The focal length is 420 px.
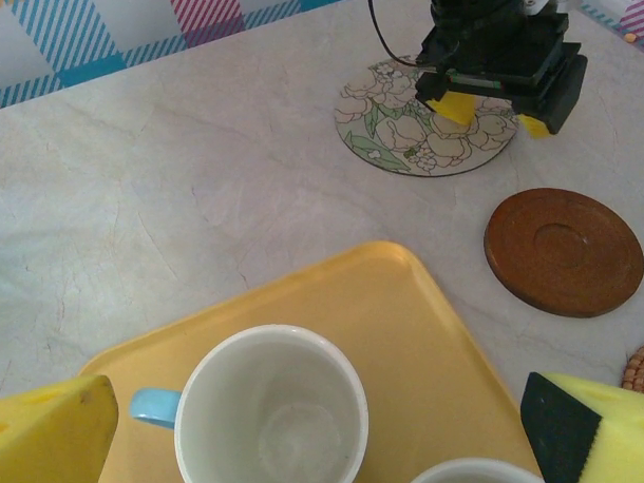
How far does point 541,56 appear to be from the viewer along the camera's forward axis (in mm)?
277

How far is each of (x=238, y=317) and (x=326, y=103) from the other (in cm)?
24.9

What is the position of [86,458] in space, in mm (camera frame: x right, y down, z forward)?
(-47, 44, 82)

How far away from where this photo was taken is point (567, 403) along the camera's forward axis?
0.08m

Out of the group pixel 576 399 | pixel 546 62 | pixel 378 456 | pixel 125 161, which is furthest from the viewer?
pixel 125 161

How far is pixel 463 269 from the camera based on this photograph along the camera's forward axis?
1.057 feet

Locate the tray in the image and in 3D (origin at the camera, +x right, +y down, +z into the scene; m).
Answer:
(402, 302), at (0.059, 0.045, 0.308)

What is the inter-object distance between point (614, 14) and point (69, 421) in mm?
646

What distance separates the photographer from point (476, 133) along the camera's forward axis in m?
0.40

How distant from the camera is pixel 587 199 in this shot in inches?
13.17

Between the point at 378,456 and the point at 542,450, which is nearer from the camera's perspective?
the point at 542,450

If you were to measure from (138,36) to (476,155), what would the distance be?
0.46 meters

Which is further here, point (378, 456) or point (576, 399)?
point (378, 456)

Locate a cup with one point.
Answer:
(270,412)

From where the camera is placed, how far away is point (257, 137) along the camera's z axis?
1.370 feet

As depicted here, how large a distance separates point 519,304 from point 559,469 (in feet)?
0.80

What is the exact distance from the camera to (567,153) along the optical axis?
1.237 feet

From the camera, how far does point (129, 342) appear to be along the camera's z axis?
299 mm

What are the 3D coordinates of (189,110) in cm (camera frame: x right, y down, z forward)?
(-14.5, -14.4, 45.0)
